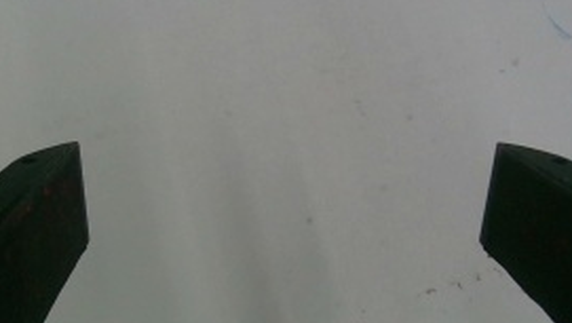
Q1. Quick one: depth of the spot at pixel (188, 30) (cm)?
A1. Around 21 cm.

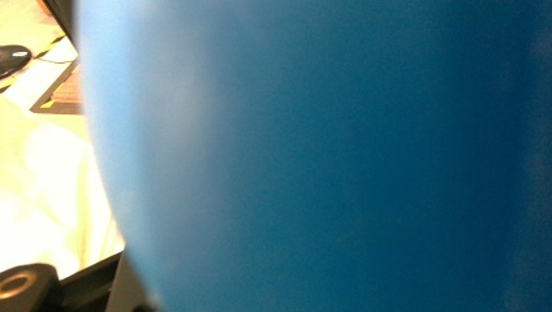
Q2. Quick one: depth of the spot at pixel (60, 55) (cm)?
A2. Around 164 cm.

